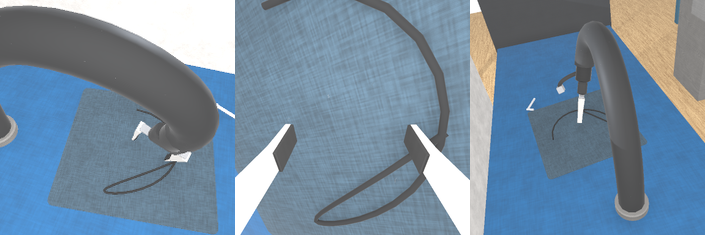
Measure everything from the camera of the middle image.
closer to camera (the spot at (x=280, y=93) vs the spot at (x=304, y=205)): The spot at (x=280, y=93)
depth order the spot at (x=349, y=8) vs the spot at (x=326, y=192) - farther: The spot at (x=326, y=192)
true distance the spot at (x=349, y=8) to the spot at (x=280, y=93): 10 centimeters
